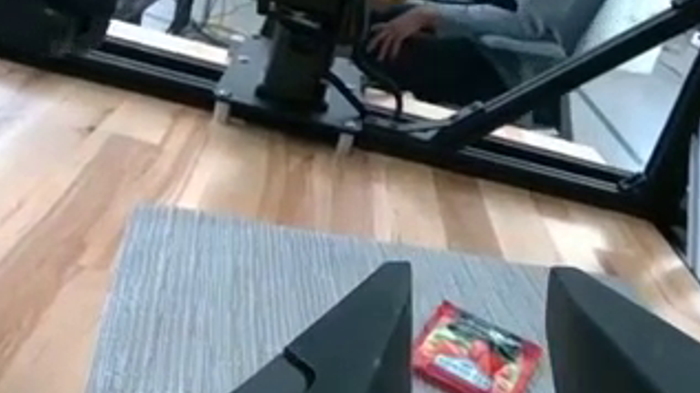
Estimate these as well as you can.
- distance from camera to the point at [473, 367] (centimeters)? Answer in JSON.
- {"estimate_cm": 38.7}
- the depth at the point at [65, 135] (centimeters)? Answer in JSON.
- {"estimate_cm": 52.6}
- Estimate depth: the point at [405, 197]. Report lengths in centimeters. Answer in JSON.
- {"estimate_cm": 58.2}
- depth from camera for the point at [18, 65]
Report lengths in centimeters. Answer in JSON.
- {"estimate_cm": 61.7}
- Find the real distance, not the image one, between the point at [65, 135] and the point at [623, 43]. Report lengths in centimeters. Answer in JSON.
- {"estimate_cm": 46.1}
